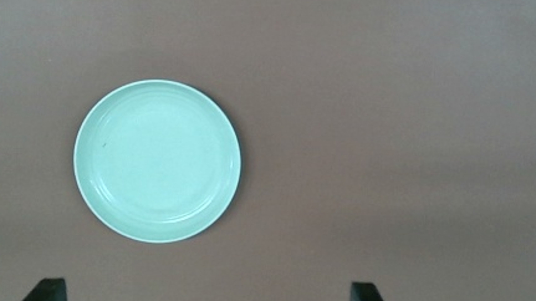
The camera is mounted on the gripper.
(1) To pick up the blue plate, how wide is it across? Tell me briefly.
Solution: Edge to edge, the blue plate spans 19.8 centimeters.
(2) What's the range from the camera to the blue plate? Tell me briefly.
Solution: The estimated depth of the blue plate from the camera is 59.4 centimeters.
